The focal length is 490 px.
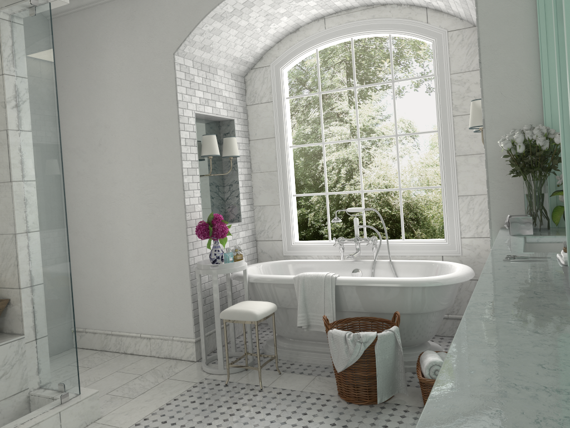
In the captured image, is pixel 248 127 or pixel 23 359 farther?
pixel 248 127

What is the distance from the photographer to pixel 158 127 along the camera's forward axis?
14.7 ft

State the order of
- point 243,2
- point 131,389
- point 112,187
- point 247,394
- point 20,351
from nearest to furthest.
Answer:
point 20,351, point 247,394, point 131,389, point 243,2, point 112,187

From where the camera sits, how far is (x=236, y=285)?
509 centimetres

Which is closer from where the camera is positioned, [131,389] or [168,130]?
[131,389]

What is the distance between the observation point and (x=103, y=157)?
15.7 ft

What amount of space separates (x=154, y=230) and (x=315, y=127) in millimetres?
6544

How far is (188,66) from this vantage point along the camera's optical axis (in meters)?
4.55

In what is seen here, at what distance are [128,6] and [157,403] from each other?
3.44 meters

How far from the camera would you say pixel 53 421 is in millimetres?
3092

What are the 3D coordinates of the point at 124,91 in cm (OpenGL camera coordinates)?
(-150, 96, -464)

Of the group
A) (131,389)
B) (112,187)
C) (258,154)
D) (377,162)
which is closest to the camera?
(131,389)

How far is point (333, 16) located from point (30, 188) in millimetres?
3294

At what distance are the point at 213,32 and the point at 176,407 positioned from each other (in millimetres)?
3125

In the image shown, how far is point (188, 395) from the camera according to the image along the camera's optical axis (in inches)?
145

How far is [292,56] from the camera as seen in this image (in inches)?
204

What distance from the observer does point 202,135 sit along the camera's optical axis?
16.4ft

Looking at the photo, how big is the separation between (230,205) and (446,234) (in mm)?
2204

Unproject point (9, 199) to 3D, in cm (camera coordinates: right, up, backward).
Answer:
(-167, -4, -298)

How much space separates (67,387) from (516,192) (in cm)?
323

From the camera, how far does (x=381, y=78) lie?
9911mm

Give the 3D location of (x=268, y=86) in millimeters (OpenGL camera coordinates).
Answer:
(-183, 1155, -5326)
